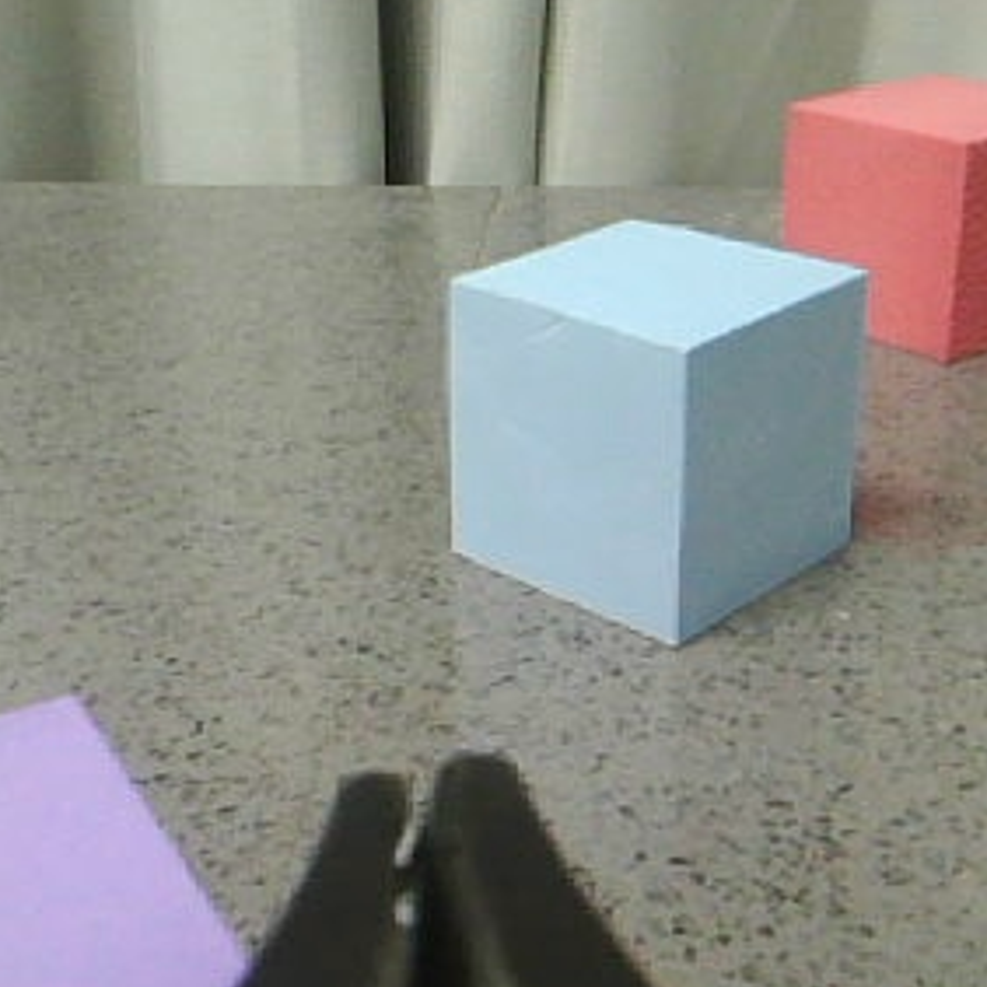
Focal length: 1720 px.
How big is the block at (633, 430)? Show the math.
True size ~ 8.1 cm
Opposite edges: (454, 419), (852, 444)
Size in the image = sqrt((852 - 454)**2 + (444 - 419)**2) = 399 px
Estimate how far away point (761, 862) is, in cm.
26.6
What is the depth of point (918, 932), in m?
0.25
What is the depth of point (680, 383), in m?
0.31
